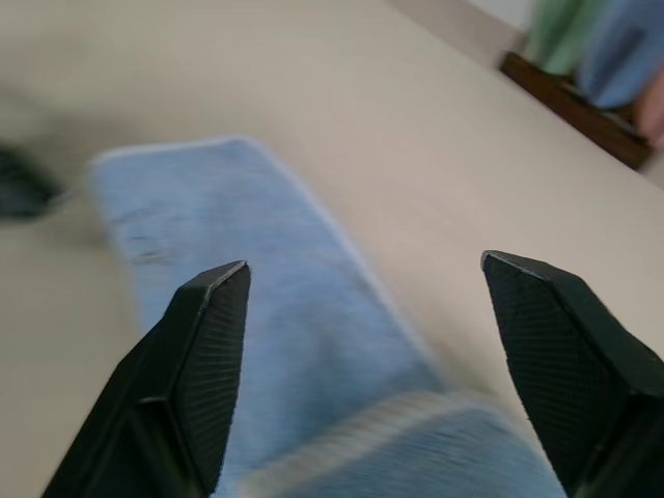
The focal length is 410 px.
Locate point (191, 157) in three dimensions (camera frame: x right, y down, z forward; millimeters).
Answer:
(-85, -57, 256)

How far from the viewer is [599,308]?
6.9cm

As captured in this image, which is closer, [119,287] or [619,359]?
[619,359]

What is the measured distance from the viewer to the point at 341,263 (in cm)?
21.8

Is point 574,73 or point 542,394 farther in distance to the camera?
point 574,73

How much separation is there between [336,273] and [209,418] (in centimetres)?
14.5

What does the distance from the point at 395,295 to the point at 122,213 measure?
151mm

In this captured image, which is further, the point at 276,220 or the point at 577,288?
the point at 276,220

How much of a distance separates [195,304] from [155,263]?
0.462ft

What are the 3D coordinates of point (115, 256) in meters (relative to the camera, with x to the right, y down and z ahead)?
(-0.104, 0.004, 0.200)

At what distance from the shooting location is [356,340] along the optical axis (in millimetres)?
186

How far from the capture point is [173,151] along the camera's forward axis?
0.257 metres

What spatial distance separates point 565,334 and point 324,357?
0.121 m

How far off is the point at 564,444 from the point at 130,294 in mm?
176

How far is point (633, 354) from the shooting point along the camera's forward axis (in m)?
0.061

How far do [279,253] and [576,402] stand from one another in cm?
16.4

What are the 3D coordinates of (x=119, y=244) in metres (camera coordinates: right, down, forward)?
(-0.104, -0.002, 0.206)

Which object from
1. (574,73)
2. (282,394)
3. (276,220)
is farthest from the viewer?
(574,73)

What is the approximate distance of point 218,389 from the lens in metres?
0.076

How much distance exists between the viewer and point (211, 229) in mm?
219

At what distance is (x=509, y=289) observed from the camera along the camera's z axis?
0.090 metres

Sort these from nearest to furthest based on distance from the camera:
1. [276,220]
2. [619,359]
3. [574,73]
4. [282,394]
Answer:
1. [619,359]
2. [282,394]
3. [276,220]
4. [574,73]

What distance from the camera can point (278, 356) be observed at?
6.86 inches
